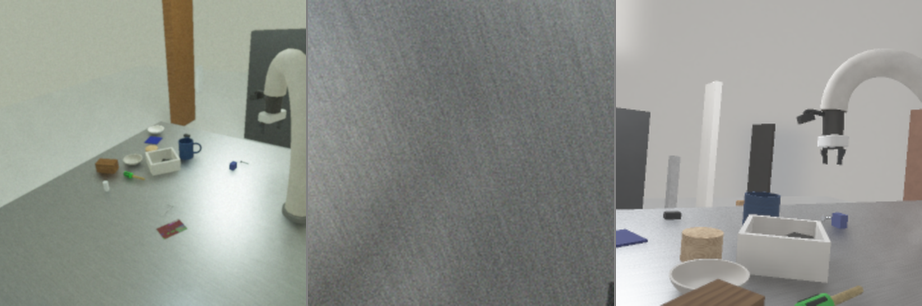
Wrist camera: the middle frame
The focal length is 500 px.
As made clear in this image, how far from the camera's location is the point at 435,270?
0.953 ft

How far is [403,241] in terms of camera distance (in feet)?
0.931

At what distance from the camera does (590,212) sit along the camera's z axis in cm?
27.7

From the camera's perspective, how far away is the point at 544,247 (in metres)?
0.285

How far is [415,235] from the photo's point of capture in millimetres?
282

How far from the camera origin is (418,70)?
0.249 m

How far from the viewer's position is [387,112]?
0.257 metres
